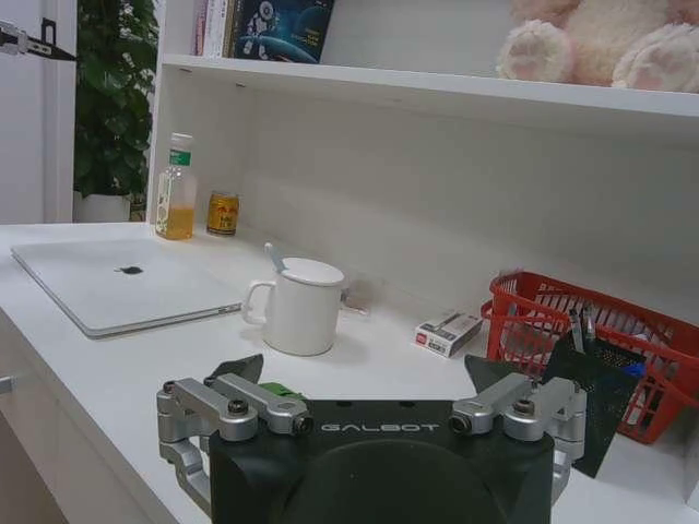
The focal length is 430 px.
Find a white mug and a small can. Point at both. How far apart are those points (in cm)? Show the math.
White mug: pixel (299, 321), depth ≈ 49.7 cm
Small can: pixel (224, 204), depth ≈ 91.3 cm
Offset across the image ≈ 28.3 cm
Depth offset = 91.3 − 49.7 = 41.6 cm
Straight-line distance = √(offset across the image² + depth offset²) = √(28.3² + 41.6²) = 50.3 cm
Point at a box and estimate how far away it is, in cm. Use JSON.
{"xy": [275, 30], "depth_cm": 80.5}
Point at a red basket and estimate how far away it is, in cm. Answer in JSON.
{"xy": [528, 310], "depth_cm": 51.6}
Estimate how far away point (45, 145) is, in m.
1.927
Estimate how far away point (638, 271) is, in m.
0.584
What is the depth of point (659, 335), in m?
0.566
